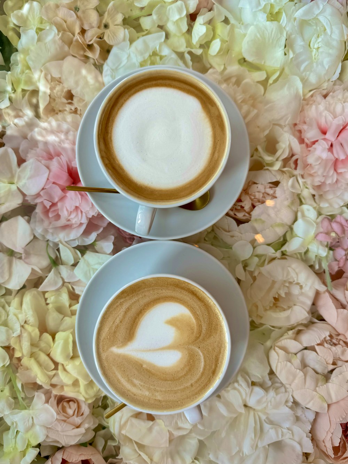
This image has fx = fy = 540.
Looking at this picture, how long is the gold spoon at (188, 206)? It's 12.3 centimetres long.
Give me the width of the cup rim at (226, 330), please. Approximately 11.2 centimetres.
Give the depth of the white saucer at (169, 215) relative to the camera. It's roughly 47.6 centimetres from the lens.
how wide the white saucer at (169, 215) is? Somewhere near 15.1 centimetres.
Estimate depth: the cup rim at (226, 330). Its depth is about 43.7 centimetres.
